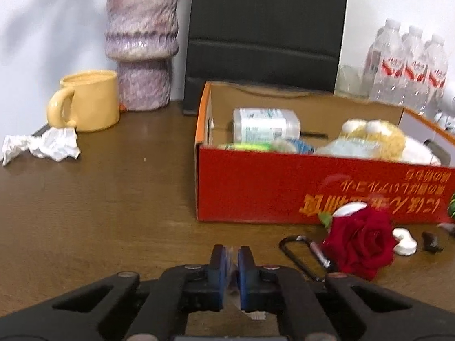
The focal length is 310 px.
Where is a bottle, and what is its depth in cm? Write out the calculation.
Position in the image: (267, 122)
Opposite edges: (233, 125), (300, 126)
Size in the image = √((300 − 233)² + (126 − 125)²) = 67 px
Actual size ≈ 8.5 cm
Depth = focal length × actual size / size in the image = 310 × 8.5 / 67 = 39.3 cm
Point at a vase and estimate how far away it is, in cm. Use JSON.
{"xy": [142, 39], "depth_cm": 43.9}
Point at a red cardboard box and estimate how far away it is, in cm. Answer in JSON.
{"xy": [340, 186], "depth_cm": 24.1}
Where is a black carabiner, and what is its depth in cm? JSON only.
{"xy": [301, 255], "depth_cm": 23.1}
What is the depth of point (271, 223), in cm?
26.0
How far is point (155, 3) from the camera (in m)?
0.418
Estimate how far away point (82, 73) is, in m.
0.444
